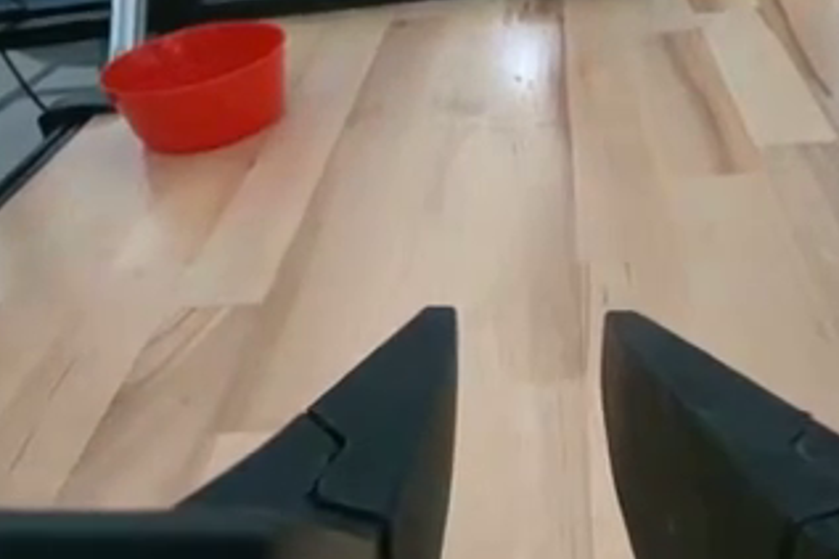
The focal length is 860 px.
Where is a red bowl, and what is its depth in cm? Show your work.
Location: (181, 91)
Endpoints: (123, 114), (284, 60)
Size in the image = √((284 - 123)² + (114 - 60)²) = 170 px
Actual size ≈ 10.1 cm
Depth = focal length × actual size / size in the image = 860 × 10.1 / 170 = 51.1 cm
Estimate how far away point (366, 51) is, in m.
0.640
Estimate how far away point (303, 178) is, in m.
0.481
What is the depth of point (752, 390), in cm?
8.1
